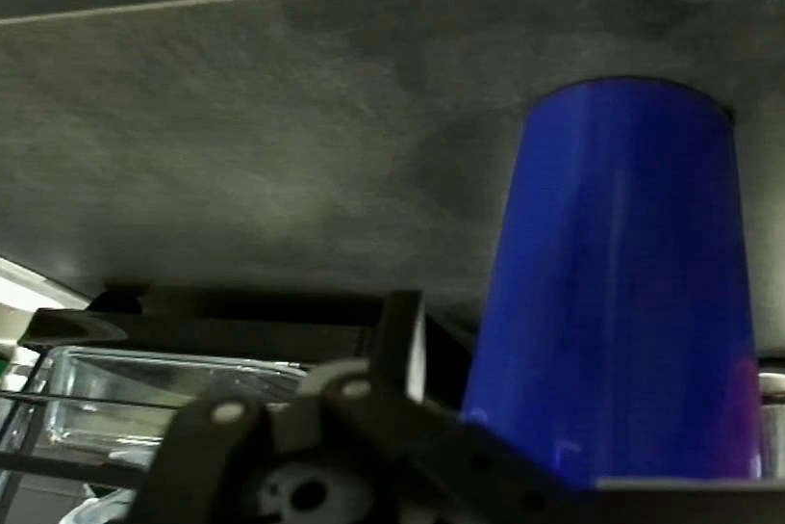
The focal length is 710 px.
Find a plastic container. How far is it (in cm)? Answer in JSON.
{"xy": [613, 374], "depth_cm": 14.8}
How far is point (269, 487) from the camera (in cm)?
10.4
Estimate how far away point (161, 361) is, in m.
0.408
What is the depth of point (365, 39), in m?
0.192
